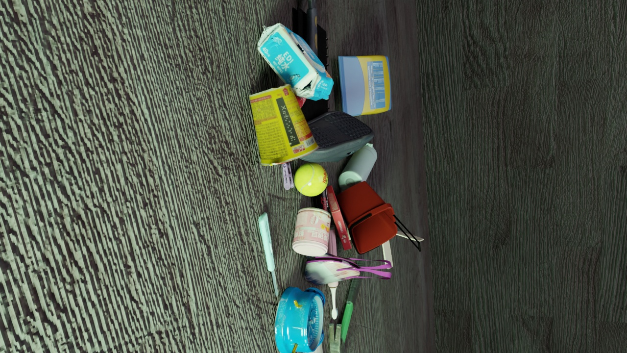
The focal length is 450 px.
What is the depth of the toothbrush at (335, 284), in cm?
103.7
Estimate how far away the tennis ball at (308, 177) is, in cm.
86.7
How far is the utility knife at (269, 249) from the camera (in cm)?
75.2
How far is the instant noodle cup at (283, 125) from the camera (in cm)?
71.8
